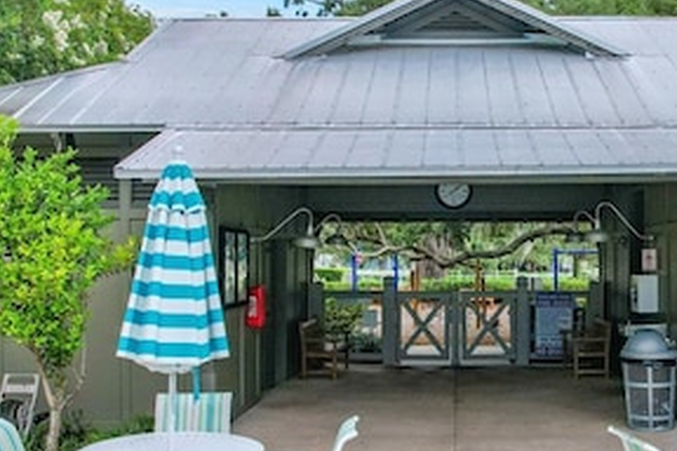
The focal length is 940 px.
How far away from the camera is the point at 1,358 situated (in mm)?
9391

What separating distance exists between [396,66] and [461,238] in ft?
45.8

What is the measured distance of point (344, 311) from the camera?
50.9 ft

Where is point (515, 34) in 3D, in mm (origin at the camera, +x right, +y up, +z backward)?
(2191, 2357, -11406)

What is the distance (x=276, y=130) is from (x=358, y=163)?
1.54 m

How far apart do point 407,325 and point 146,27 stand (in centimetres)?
837

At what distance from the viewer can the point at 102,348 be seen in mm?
9384

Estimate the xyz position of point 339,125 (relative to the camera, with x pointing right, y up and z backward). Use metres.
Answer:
(0.03, 0.96, -9.15)

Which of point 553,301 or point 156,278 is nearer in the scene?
point 156,278

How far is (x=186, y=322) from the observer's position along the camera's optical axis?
17.5 feet

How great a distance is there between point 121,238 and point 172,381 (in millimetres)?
4032

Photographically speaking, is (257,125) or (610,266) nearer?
(257,125)

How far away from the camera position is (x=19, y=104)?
9.72 m

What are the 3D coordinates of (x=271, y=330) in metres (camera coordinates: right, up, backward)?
(-0.85, -1.37, -12.37)

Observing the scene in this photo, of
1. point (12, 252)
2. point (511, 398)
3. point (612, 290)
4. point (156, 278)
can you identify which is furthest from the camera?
point (612, 290)

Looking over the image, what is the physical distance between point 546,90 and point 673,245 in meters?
2.20

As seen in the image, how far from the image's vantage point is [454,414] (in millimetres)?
10255

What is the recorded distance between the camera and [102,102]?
383 inches

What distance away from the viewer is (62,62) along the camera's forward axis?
1295cm

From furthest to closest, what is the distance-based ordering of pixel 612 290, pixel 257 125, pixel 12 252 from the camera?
pixel 612 290
pixel 257 125
pixel 12 252

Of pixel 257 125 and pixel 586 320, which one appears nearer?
pixel 257 125

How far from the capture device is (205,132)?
29.4 ft

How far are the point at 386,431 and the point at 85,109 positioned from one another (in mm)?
4327
